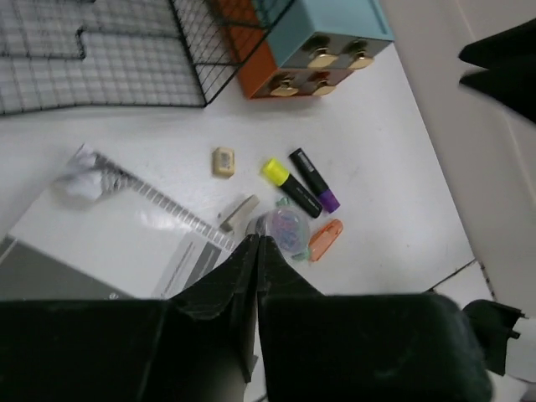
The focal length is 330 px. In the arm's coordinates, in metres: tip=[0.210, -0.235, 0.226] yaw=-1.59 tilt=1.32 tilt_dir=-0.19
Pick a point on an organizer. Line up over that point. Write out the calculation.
Organizer: at (71, 54)
Going straight down, the gripper lands at: (144, 292)
Offset right in the picture ≈ -0.110 m
Offset up in the picture ≈ 0.236 m
Picture right, in the arm's axes = (cos(yaw), sin(yaw)) = (cos(-1.59), sin(-1.59)) = (-0.019, -1.000)
Picture up, in the arm's axes = (-sin(yaw), cos(yaw)) = (1.000, -0.019)
Move = offset right × picture right + offset up × picture up = -0.110 × (-0.019, -1.000) + 0.236 × (1.000, -0.019) = (0.238, 0.106) m
New position = tip + move = (0.210, -0.235) + (0.238, 0.106) = (0.448, -0.129) m
Length of the move = √(0.238² + 0.106²) = 0.261 m
Lined up to begin with (within 0.02 m)? 0.261 ≥ 0.02, so no
